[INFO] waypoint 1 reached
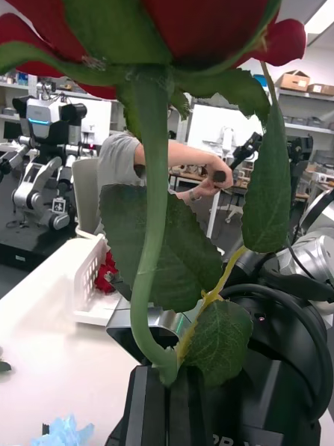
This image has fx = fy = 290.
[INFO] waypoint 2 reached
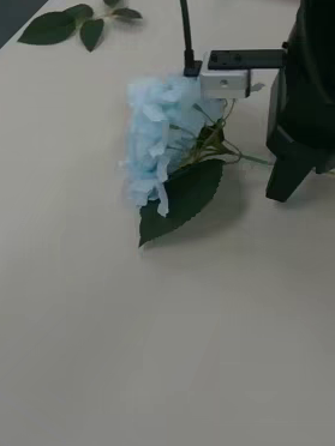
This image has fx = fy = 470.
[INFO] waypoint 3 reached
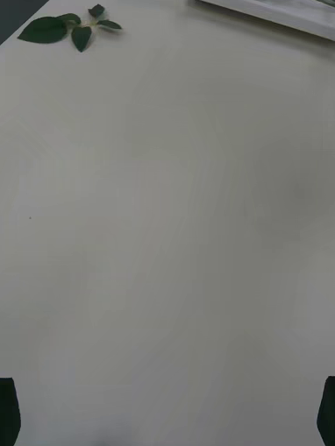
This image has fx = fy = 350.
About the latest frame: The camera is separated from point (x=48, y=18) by 1.8ft.
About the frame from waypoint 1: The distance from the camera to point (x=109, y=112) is 9.8ft.
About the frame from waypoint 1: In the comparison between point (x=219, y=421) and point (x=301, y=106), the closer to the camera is point (x=219, y=421).
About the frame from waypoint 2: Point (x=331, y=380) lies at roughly 1.2ft from the camera.
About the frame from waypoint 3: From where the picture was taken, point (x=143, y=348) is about 1.1ft away.
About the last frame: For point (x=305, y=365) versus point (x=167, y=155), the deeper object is point (x=167, y=155).
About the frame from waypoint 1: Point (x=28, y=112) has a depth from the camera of 6.9ft.
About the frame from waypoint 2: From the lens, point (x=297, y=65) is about 1.2ft away.
